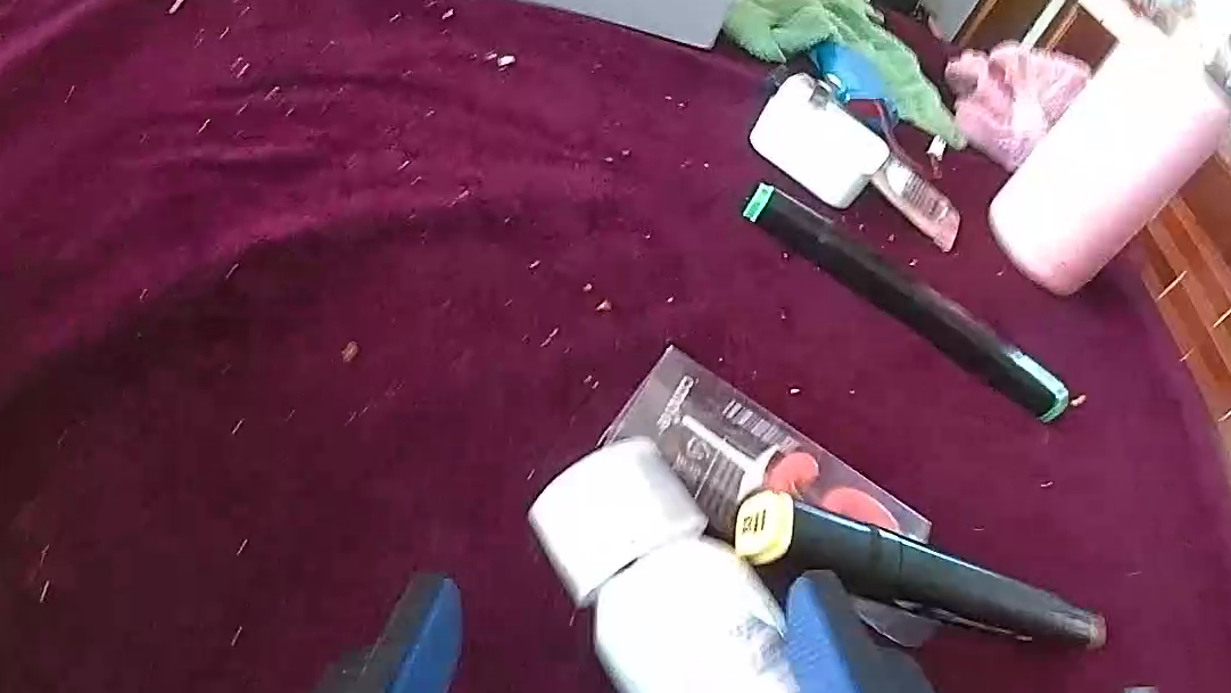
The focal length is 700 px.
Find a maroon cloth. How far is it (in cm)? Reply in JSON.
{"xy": [98, 209], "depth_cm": 15.4}
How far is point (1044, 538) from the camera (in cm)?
20.5
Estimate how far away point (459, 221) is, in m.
0.193
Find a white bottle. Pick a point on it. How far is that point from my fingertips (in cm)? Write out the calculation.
Where the fingertips would meet: at (614, 595), depth ≈ 13.1 cm
White bottle: at (685, 626), depth ≈ 11.9 cm
Ahead = object depth - fingertip depth = 11.9 - 13.1 = -1.2 cm
Right of the fingertips ≈ 1.3 cm
Down from the fingertips ≈ 0.3 cm
Total distance = √(ahead² + right² + down²) = √((-1.2)² + 1.3² + 0.3²) = 1.8 cm
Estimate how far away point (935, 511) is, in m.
0.195
